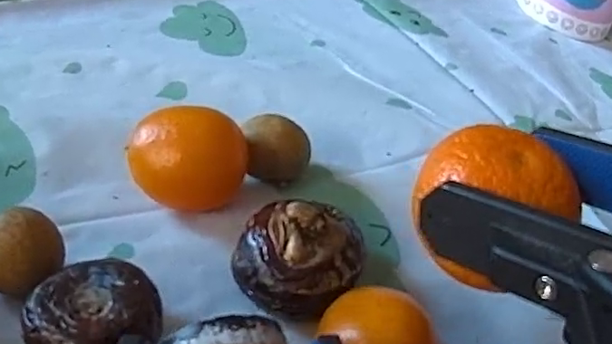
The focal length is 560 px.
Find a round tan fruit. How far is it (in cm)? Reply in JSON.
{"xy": [277, 148], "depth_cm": 19.0}
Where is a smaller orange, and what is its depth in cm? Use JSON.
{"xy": [189, 157], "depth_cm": 17.3}
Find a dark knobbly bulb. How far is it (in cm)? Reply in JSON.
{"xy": [92, 319], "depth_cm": 12.9}
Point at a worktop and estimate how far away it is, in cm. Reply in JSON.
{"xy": [336, 29], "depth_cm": 29.6}
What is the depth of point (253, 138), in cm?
19.0
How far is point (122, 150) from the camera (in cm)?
20.6
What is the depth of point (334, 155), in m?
0.21
